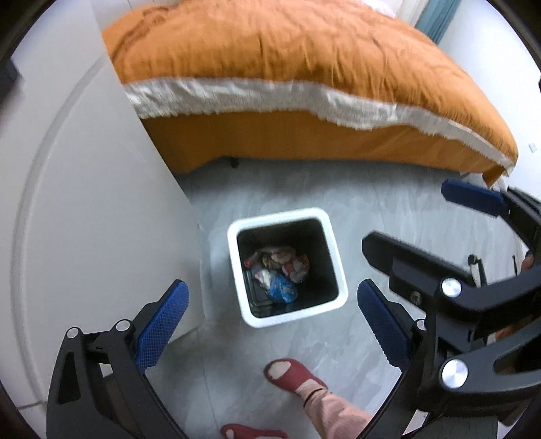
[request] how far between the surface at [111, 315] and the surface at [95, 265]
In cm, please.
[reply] Around 5.4 centimeters
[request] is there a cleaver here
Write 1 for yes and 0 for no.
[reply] 0
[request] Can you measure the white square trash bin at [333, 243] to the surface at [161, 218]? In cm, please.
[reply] Around 33.0 centimeters
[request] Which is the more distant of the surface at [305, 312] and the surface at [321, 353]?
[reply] The surface at [321, 353]
